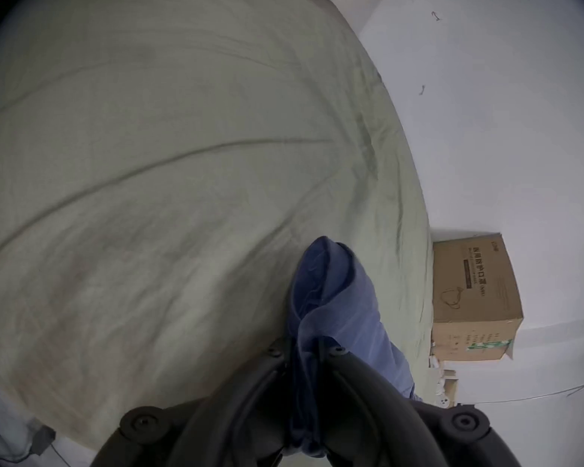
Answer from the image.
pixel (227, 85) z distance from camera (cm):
13.4
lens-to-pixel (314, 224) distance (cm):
18.7
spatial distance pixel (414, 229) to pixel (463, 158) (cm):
65.1
